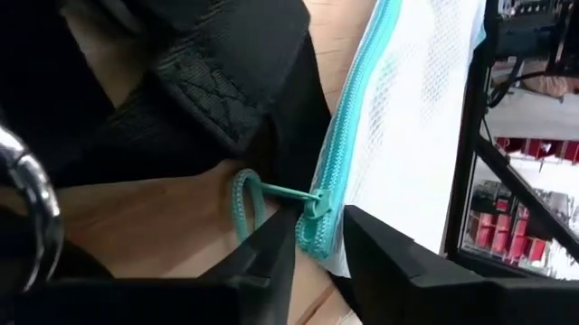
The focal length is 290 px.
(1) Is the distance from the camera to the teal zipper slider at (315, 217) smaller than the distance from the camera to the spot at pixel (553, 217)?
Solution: yep
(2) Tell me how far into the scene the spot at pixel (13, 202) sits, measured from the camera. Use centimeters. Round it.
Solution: 6 centimeters
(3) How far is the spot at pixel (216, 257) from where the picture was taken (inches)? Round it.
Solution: 4 inches
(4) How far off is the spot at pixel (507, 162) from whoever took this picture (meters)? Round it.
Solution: 0.44 meters
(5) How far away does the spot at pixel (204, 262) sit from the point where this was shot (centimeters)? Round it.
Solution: 10 centimeters
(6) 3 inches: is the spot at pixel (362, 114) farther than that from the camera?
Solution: yep
